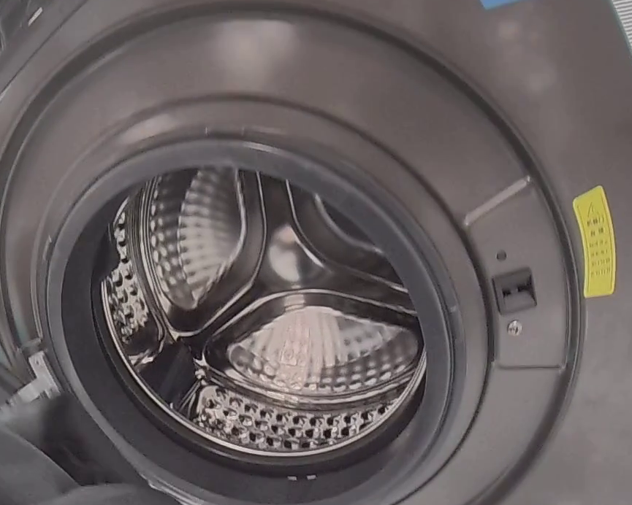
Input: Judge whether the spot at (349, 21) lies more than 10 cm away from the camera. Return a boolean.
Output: True
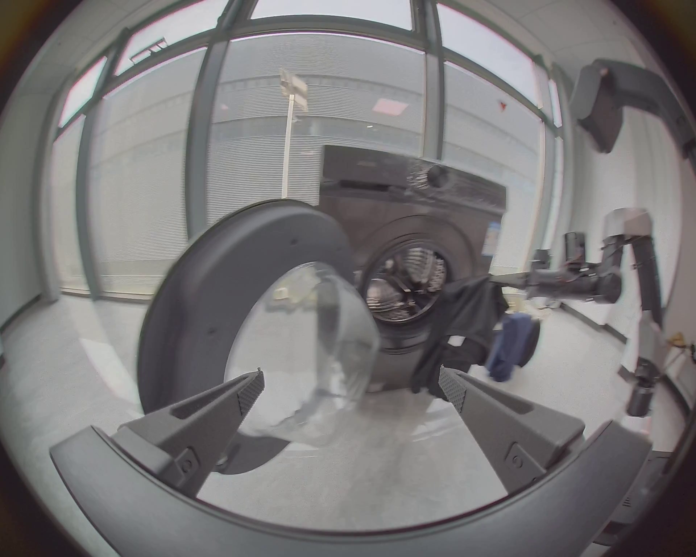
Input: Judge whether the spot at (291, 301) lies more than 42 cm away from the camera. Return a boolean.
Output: False
